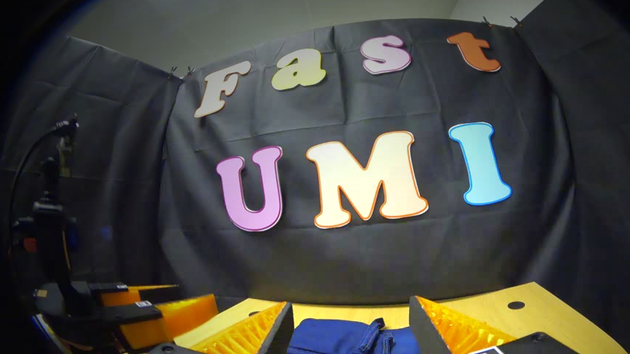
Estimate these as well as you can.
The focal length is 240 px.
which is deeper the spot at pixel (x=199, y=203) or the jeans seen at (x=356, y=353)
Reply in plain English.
The spot at pixel (x=199, y=203) is the farther one.
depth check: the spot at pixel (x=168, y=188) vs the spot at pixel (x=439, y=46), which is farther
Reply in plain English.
The more distant is the spot at pixel (x=168, y=188).
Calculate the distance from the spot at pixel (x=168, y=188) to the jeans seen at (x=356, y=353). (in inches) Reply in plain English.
Around 40.9 inches.
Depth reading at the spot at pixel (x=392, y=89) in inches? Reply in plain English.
About 30.1 inches from the camera.
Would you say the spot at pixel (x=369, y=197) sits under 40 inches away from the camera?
Yes.
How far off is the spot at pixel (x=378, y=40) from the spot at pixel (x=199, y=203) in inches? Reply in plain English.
The distance is about 42.5 inches.
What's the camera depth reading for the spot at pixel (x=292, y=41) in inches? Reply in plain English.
Around 36.6 inches.
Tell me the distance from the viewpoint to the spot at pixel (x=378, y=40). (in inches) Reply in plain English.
The depth is 33.0 inches.
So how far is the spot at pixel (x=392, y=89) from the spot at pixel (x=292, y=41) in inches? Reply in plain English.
Roughly 22.0 inches in a straight line.
